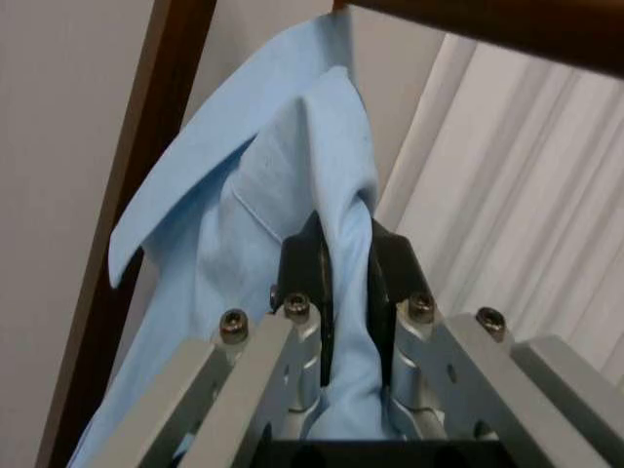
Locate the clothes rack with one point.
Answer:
(129, 166)

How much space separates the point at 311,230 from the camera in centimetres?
11.4

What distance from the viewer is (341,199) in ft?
0.36

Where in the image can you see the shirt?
(293, 165)
